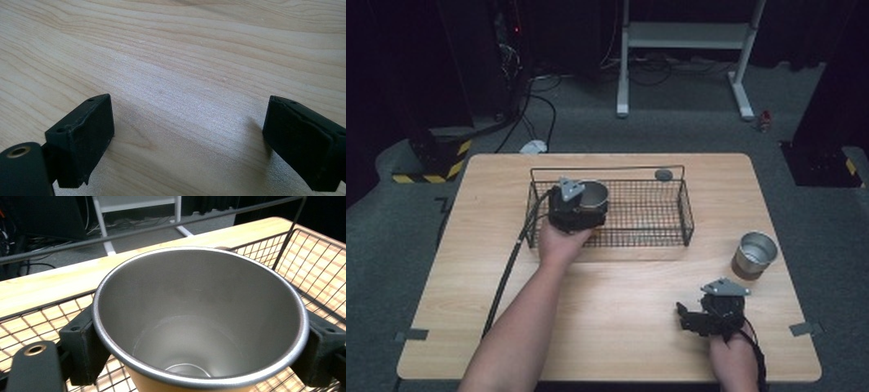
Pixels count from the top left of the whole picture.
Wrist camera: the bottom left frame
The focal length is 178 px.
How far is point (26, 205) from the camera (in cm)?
128.4
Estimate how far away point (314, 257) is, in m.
0.332
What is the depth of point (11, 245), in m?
1.272
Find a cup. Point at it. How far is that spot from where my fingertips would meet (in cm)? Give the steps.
Where the fingertips would meet: pixel (188, 305), depth ≈ 11.4 cm
Cup: pixel (200, 318), depth ≈ 12.1 cm
Forward = object depth - fingertip depth = 12.1 - 11.4 = 0.7 cm
Right of the fingertips ≈ 0.9 cm
Down from the fingertips ≈ 0.9 cm
Total distance = √(forward² + right² + down²) = √(0.7² + 0.9² + 0.9²) = 1.5 cm
